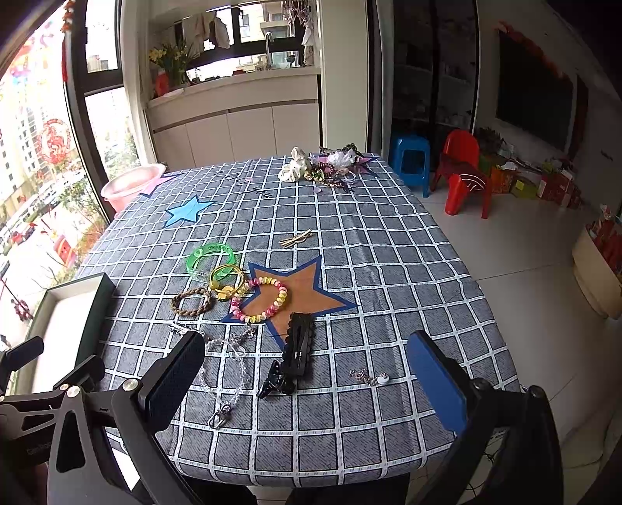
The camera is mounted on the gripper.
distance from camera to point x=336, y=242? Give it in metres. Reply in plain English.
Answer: The range from the camera to point x=336, y=242 is 0.369 m.
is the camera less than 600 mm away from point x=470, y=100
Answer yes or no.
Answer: no
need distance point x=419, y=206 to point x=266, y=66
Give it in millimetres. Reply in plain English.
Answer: A string stretched from point x=419, y=206 to point x=266, y=66 would measure 1741 mm.
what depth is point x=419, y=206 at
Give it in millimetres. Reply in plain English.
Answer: Along the camera's viewing axis, point x=419, y=206 is 436 mm out.
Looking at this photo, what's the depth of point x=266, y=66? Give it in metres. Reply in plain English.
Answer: In this image, the depth of point x=266, y=66 is roughly 1.334 m.
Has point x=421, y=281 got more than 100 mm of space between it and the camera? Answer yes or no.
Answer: yes
